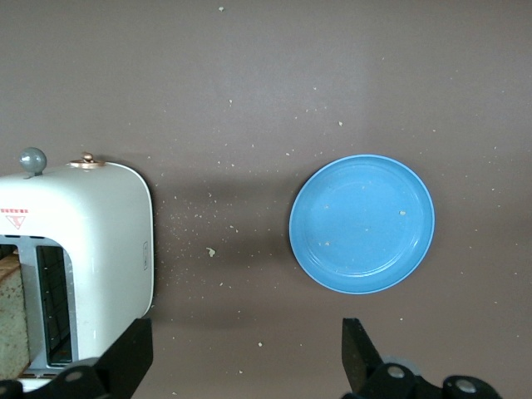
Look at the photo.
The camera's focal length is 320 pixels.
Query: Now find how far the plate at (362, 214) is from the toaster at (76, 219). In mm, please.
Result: 347 mm
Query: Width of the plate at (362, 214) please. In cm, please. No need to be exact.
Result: 20 cm
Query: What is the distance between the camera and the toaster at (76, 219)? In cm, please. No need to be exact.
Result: 29 cm
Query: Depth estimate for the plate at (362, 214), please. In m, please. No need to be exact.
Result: 0.45 m
